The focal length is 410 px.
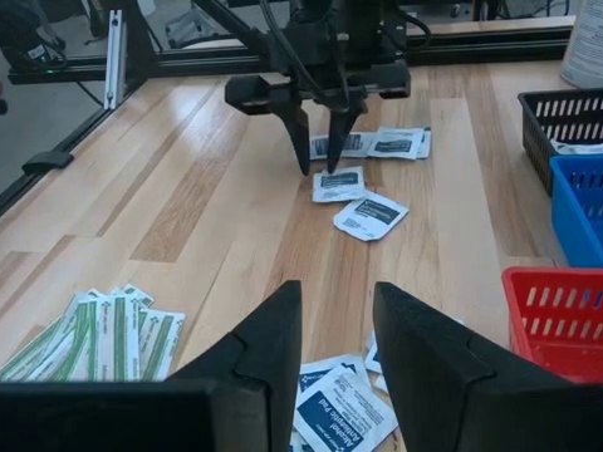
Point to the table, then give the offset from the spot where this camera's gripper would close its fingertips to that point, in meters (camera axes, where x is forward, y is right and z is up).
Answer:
[317,163], offset (0.325, 0.007, 0.085)

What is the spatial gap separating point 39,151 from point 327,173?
39.6 cm

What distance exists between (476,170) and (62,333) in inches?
15.08

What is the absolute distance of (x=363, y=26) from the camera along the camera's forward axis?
576 millimetres

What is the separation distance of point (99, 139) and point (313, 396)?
1.519ft

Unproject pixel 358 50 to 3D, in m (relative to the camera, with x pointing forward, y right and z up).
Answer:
(0.595, 0.084, 0.256)

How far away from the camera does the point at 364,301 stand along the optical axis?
0.296m

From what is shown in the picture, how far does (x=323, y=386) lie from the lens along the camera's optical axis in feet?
0.810

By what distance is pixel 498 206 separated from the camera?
352mm

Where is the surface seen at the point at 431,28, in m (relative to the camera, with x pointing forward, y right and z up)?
(0.649, 0.208, 0.317)

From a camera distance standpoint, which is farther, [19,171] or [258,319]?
[19,171]

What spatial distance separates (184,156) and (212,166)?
5.0cm

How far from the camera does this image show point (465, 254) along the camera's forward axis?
1.041 feet

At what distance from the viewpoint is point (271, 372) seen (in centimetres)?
6.2

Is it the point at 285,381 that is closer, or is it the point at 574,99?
the point at 285,381

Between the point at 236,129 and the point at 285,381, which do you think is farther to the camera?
the point at 236,129

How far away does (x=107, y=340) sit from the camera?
11.14 inches

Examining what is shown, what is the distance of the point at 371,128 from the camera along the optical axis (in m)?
0.476
